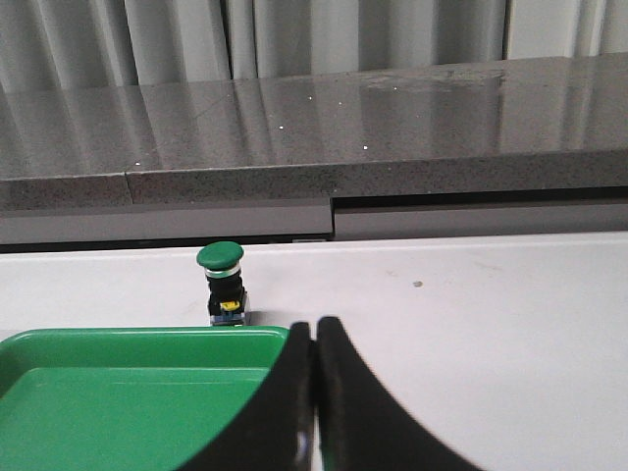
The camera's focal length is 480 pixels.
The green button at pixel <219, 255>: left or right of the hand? Left!
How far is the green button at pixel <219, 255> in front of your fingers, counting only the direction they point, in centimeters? 25.9 cm forward.
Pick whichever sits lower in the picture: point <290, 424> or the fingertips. Point <290, 424>.
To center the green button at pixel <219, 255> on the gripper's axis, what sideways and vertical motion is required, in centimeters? 7.9 cm left, then 9.0 cm down.
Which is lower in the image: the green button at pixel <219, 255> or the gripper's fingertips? The gripper's fingertips.
